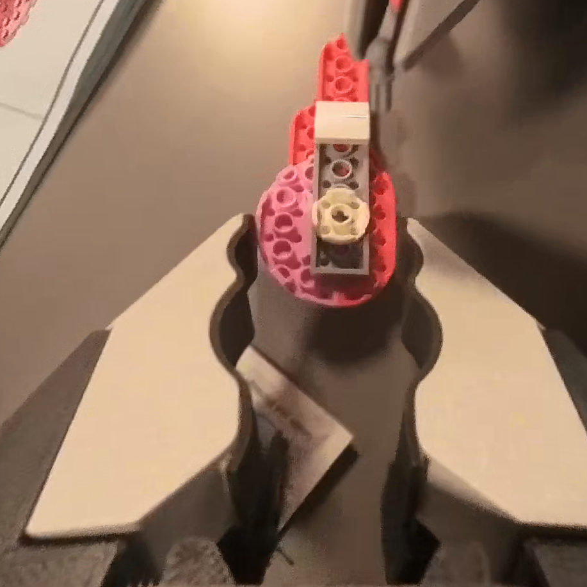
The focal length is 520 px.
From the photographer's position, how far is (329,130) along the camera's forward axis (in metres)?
0.137

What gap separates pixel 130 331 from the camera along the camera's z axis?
9.6 centimetres

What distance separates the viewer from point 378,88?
10.4 centimetres

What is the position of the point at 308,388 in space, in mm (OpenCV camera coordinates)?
(5, 27, 146)

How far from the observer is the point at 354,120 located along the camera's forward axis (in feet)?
0.450

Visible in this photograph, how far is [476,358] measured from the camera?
8.6 centimetres

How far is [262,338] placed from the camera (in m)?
0.153

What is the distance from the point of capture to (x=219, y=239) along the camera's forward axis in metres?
0.122

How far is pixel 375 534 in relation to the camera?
0.436 feet

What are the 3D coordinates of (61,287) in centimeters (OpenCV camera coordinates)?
(-7.2, -0.2, 17.1)

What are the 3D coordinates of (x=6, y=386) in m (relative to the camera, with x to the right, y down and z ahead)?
(-0.086, 0.028, 0.165)

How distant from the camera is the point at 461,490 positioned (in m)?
0.067
